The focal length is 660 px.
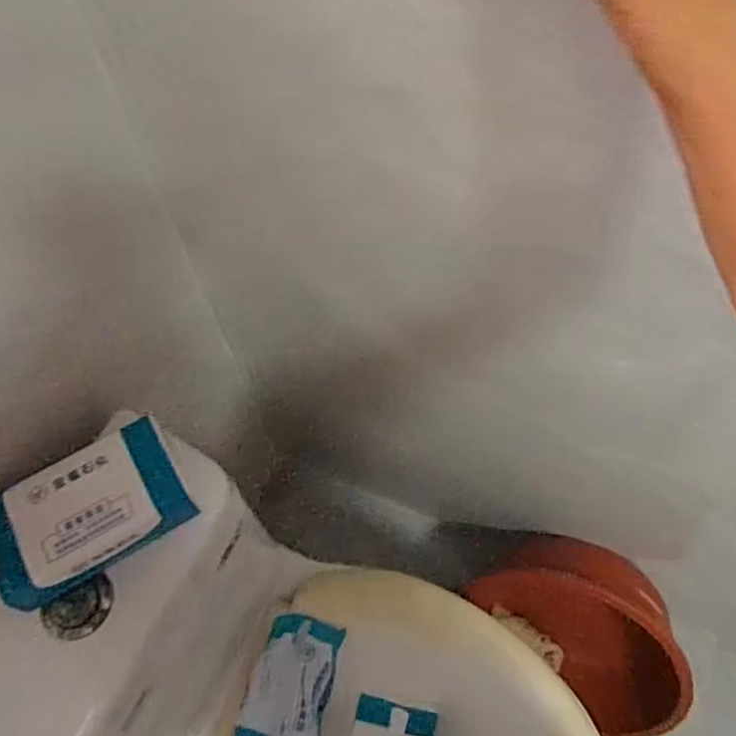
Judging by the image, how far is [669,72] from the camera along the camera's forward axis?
0.259 meters

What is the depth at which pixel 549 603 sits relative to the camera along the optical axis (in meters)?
1.249

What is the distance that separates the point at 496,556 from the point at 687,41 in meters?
1.148

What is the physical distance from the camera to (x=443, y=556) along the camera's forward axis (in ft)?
4.264

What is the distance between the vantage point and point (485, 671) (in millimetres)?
900

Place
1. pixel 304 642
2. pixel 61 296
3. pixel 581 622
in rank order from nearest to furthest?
1. pixel 61 296
2. pixel 304 642
3. pixel 581 622

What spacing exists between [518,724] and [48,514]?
2.115 ft

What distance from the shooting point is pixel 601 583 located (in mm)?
1219

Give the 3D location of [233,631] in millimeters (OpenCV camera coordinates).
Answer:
(-169, 334, 869)

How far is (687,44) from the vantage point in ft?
0.824

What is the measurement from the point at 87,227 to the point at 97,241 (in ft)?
0.069

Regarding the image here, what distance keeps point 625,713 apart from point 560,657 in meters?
0.136

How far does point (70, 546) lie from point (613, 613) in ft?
3.254

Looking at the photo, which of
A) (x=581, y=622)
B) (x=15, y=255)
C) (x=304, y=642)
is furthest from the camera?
(x=581, y=622)

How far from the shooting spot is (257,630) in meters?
0.902

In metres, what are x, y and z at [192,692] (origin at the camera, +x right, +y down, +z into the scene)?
(-0.209, 0.388, 0.828)

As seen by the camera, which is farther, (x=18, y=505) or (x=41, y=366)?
(x=41, y=366)

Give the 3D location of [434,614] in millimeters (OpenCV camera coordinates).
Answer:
(94, 341, 932)

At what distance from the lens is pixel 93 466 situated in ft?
1.881

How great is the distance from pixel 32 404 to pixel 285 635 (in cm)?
39.6

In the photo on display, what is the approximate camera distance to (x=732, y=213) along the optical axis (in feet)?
0.870

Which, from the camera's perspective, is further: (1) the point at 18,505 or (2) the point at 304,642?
(2) the point at 304,642

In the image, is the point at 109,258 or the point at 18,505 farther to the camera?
the point at 109,258
